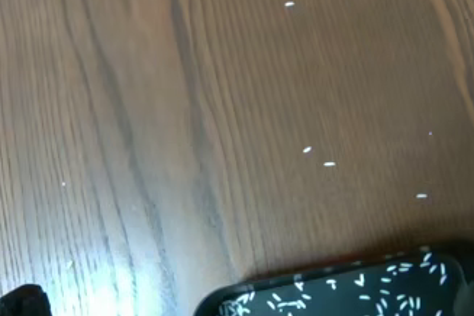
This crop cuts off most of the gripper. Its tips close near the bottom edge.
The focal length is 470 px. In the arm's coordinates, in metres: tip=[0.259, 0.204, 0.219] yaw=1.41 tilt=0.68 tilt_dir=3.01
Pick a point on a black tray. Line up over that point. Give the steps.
Black tray: pixel (341, 313)
Going straight down, the gripper lands at: (257, 264)
Gap right in the image ≈ 0.056 m
Gap up in the image ≈ -0.031 m
Image right, in the arm's axes = (cos(yaw), sin(yaw)) = (cos(1.41), sin(1.41)) = (0.160, 0.987)
Image up, in the arm's axes = (-sin(yaw), cos(yaw)) = (-0.987, 0.160)
Move = gap right * image right + gap up * image up = 0.056 * (0.160, 0.987) + (-0.031) * (-0.987, 0.160) = (0.040, 0.050) m
New position = tip + move = (0.259, 0.204) + (0.040, 0.050) = (0.299, 0.254) m
Distance to move = sqrt(0.040^2 + 0.050^2) = 0.064 m
Lined up to begin with (within 0.02 m)? 0.064 >= 0.02, so no
